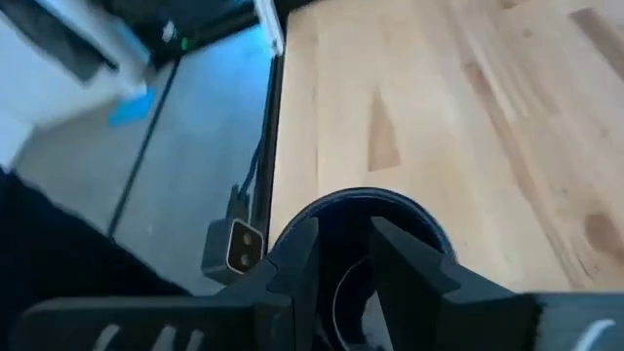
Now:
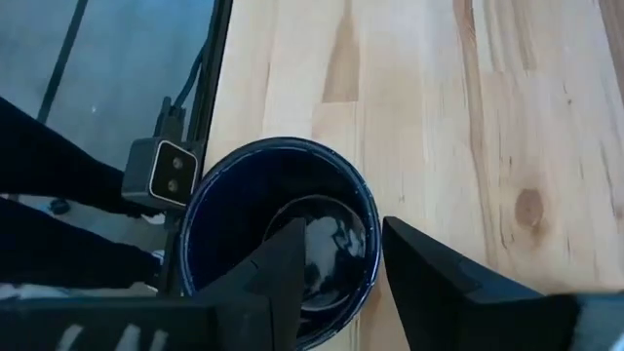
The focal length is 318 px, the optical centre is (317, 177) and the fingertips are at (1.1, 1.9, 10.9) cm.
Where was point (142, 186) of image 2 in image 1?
[221, 260]
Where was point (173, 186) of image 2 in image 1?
[244, 260]
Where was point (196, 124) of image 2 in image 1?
[258, 208]
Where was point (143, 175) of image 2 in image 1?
[221, 251]
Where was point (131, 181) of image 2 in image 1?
[211, 256]
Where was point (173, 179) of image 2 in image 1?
[244, 254]
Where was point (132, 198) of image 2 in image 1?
[210, 274]
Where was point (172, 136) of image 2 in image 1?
[241, 216]
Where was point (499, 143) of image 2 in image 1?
[547, 179]
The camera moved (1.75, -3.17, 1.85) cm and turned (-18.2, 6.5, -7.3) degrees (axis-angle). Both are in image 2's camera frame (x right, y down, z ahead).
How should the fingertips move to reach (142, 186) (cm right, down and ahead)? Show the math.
Match in image 1: (221, 260)
Lens distortion: small
Corrected for the turn = (221, 260) rotated by (18.2, -6.5, 7.3) degrees = (179, 143)
Parallax in y = 143 - 186 = -43 px
Pixels from centre = 143 - 177 = -34 px
Depth = (focal length × move down - pixels from centre × move ahead) / parallax = (318 × (-3.17) - (-34) × 1.85) / (-43) = (-1008.06 - (-62.9)) / (-43) = -945.16 / (-43) = 22.0 cm
Right of the camera = (x - centre x) × depth / focal length = (142 - 317) × 22.0 / 318 = -12.1 cm
Down from the camera = (y - centre y) × depth / focal length = (186 - 177) × 22.0 / 318 = 0.6 cm
Offset = (right, down, depth) - fingertips = (-12.1, 0.6, 22.0) - (1.1, 1.9, 10.9) = (-13.2, -1.3, 11.1) cm
Between the fingers? no
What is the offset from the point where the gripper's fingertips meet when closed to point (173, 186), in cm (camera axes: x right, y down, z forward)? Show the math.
Match in image 1: (244, 260)
Lens distortion: small
Corrected for the turn = (244, 260) rotated by (18.2, -6.5, 7.3) degrees = (203, 146)
Parallax in y = 146 - 186 = -40 px
Pixels from centre = 146 - 177 = -31 px
Depth = (focal length × move down - pixels from centre × move ahead) / parallax = (318 × (-3.17) - (-31) × 1.85) / (-40) = (-1008.06 - (-57.35)) / (-40) = -950.71 / (-40) = 23.8 cm
Right of the camera = (x - centre x) × depth / focal length = (173 - 317) × 23.8 / 318 = -10.8 cm
Down from the camera = (y - centre y) × depth / focal length = (186 - 177) × 23.8 / 318 = 0.7 cm
Offset = (right, down, depth) - fingertips = (-10.8, 0.7, 23.8) - (1.1, 1.9, 10.9) = (-11.9, -1.2, 12.9) cm
Between the fingers? no
